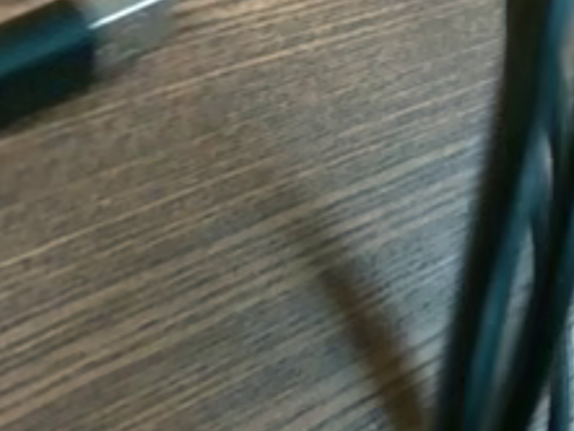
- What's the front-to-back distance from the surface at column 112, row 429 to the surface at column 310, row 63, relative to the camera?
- Roughly 1.1 in
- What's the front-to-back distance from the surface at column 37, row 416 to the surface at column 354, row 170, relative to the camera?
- Roughly 1.0 in
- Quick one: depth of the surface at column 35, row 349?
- Roughly 4.3 in
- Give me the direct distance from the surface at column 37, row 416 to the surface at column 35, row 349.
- Roughly 0.3 in
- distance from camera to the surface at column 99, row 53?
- Roughly 4.8 in
